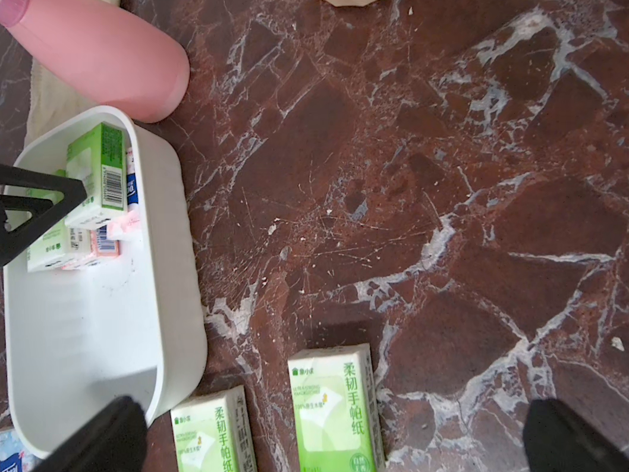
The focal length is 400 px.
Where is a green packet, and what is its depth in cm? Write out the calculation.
Position in the image: (333, 381)
Edge pixels: (295, 422), (377, 412)
Span in the image = √((377 − 295)² + (422 − 412)²) = 83 px
True span ≈ 5.5 cm
Distance = focal length × true span / span in the image = 400 × 5.5 / 83 = 26.5 cm
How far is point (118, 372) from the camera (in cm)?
36.7
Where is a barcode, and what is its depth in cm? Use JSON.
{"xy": [111, 175], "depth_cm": 34.0}
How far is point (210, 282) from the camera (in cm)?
34.8
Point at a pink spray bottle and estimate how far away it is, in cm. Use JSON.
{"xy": [123, 64], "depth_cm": 33.4}
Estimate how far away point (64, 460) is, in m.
0.07
